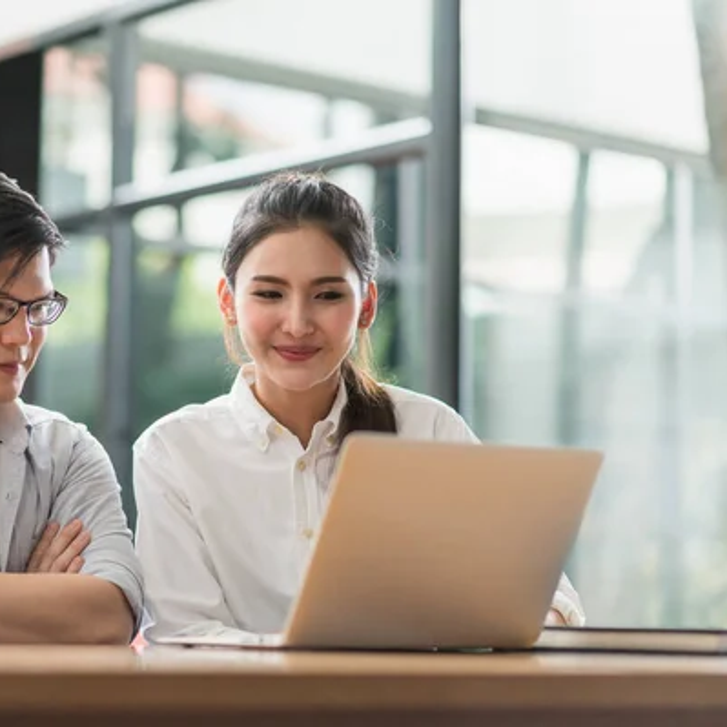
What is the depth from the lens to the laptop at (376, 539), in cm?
213.1
